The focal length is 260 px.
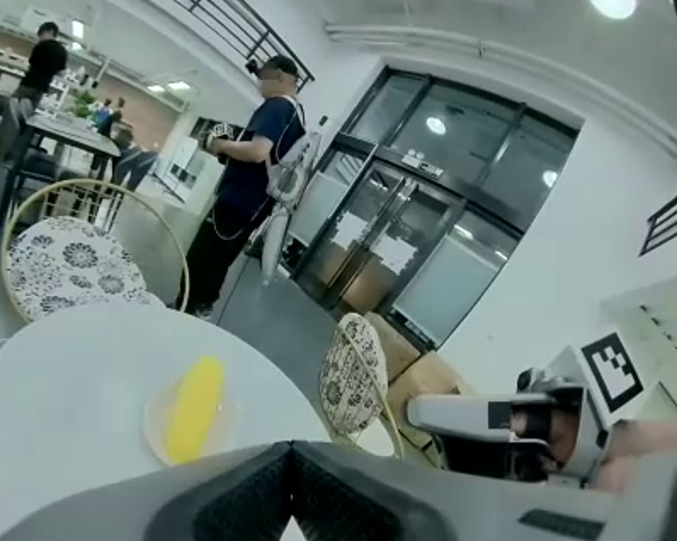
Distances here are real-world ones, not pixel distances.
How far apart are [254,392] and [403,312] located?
3.502 metres

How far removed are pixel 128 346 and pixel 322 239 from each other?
4293 mm

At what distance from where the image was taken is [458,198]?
12.424 ft

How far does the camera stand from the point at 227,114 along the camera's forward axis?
4.670 m

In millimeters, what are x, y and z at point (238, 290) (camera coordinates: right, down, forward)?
(-1182, 214, 2930)

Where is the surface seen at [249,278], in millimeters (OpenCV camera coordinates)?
(-1235, 86, 3462)

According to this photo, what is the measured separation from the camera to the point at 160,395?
256 mm

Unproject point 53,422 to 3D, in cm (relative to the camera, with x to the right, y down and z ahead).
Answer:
(-26.8, 13.6, 12.5)

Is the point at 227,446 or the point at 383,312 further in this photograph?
the point at 383,312

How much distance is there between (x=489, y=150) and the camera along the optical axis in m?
3.728

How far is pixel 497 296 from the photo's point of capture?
3026 millimetres

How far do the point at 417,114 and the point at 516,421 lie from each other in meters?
5.191

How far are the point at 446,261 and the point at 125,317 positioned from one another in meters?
3.810

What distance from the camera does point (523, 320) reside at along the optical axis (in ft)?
9.209

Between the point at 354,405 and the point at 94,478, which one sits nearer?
the point at 94,478

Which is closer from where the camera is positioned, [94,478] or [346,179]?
[94,478]

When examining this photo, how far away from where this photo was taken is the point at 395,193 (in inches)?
165.49

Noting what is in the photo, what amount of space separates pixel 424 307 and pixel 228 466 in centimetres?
377.5

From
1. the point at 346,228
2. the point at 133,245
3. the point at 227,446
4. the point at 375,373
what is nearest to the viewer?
the point at 227,446

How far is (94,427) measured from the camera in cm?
15.6

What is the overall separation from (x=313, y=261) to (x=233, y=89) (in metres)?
3.429

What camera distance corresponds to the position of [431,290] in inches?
142.89

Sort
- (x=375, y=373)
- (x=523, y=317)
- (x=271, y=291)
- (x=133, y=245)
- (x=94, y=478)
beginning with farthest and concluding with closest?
(x=271, y=291)
(x=523, y=317)
(x=133, y=245)
(x=375, y=373)
(x=94, y=478)
